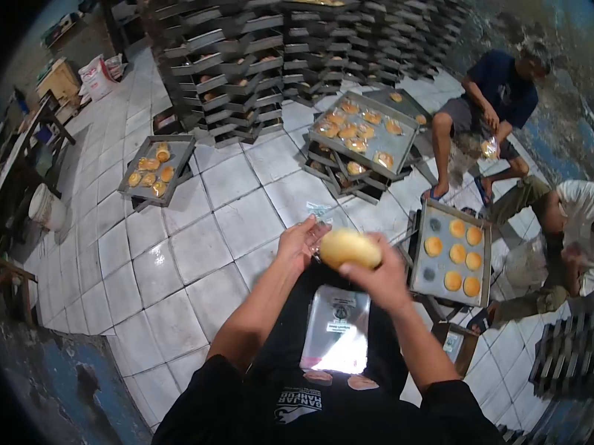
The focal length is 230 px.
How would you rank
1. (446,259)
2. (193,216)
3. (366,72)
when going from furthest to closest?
(366,72), (193,216), (446,259)

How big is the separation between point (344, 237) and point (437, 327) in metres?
0.953

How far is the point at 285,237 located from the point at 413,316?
294 millimetres

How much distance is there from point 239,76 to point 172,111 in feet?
2.716

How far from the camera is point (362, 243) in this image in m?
0.311

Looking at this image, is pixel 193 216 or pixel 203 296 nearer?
pixel 203 296

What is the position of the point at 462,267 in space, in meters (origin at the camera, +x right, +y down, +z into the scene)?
(0.781, 0.215, 0.864)

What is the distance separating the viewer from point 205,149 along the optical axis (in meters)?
1.310

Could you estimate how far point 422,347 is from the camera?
0.990 feet

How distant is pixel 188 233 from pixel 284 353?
931 mm

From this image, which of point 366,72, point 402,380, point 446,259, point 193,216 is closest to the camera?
point 402,380

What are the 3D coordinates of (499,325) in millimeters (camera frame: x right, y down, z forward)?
(1120, 595, 797)

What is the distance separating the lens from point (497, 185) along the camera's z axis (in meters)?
1.149

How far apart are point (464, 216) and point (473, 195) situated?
405 mm

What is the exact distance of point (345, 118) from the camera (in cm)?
107.1

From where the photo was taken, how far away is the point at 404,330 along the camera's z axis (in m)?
0.326

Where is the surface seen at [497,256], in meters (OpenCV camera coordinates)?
(1.256, 0.218, 1.015)

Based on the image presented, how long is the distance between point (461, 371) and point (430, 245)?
64.4 centimetres

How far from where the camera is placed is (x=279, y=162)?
128.3cm

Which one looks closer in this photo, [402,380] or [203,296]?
[402,380]

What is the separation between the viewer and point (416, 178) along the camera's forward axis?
123.4 centimetres

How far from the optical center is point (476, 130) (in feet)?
3.025

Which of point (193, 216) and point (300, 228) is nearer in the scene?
point (300, 228)
